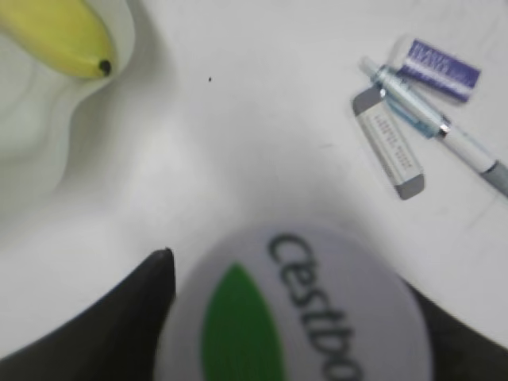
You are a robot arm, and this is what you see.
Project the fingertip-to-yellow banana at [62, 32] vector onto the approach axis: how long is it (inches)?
3 inches

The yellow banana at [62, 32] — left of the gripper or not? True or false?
True

